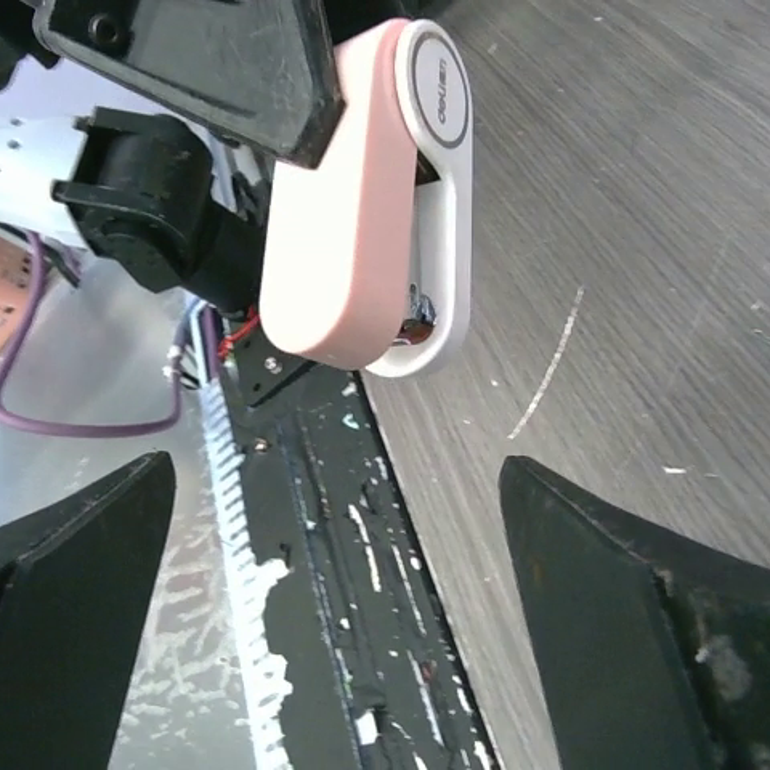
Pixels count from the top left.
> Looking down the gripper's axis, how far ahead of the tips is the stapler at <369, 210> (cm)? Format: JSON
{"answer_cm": 0.5}
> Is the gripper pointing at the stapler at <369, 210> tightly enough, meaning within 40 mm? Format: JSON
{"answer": false}
